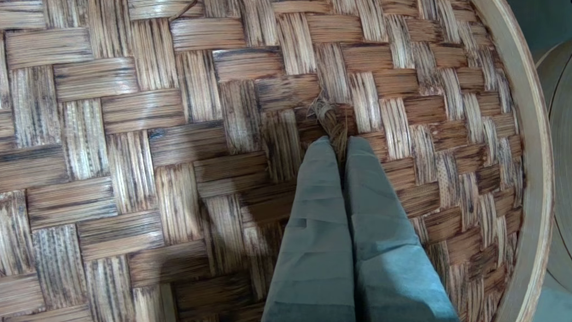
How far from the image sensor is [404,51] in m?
0.173

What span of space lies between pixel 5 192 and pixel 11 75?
40 mm

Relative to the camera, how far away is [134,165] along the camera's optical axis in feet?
0.454

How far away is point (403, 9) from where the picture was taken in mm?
173

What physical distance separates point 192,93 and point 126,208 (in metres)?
0.051

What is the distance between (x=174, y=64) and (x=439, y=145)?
0.129 m

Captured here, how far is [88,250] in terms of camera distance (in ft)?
0.439

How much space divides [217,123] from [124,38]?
47 mm

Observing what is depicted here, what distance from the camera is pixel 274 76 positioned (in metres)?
0.157

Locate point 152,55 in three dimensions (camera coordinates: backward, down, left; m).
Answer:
(-0.142, -0.042, 0.053)

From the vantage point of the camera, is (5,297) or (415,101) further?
(415,101)

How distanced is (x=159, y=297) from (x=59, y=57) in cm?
9.6

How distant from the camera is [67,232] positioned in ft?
0.434

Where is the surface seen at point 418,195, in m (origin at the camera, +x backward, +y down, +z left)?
(-0.168, 0.017, -0.064)

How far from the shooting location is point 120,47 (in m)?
0.139

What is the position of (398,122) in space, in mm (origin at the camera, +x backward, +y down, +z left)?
(-169, -19, -55)

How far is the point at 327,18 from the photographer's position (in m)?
0.165

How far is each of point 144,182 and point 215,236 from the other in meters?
0.035

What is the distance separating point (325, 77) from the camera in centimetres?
16.3
